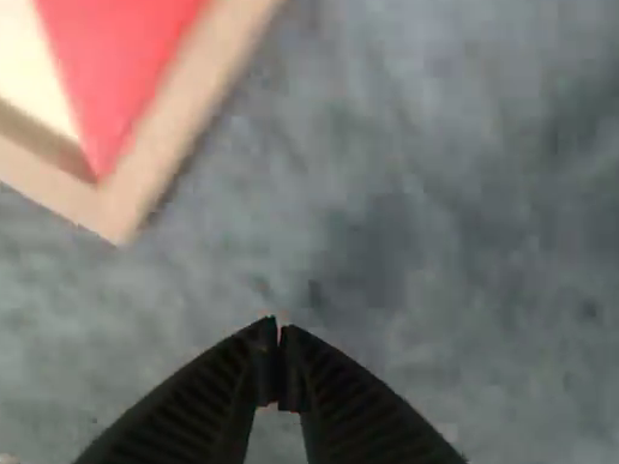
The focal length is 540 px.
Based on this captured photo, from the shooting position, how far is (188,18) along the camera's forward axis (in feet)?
0.326

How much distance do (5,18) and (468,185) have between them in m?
0.098

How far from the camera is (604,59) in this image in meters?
0.108

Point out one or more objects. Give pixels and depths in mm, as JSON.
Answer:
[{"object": "red triangle", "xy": [116, 36], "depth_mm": 100}]

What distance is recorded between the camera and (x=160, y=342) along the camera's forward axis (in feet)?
0.436

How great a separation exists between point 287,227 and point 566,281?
66 millimetres

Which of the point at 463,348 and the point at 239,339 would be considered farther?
the point at 463,348

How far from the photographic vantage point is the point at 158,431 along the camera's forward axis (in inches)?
3.51

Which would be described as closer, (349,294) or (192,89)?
(192,89)

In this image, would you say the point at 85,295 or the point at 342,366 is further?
the point at 85,295

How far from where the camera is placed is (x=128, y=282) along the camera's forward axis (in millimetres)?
127

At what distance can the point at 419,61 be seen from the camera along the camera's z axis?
109 millimetres

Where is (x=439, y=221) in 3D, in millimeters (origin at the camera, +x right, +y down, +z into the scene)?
(29, -2, 120)

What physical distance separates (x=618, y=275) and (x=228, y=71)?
9.7cm

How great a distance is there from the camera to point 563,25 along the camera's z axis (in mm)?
106

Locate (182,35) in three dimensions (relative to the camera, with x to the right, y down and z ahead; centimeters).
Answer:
(-2.3, -3.6, 10.0)

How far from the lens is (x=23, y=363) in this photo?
0.447 feet

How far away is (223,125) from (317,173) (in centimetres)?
2.2
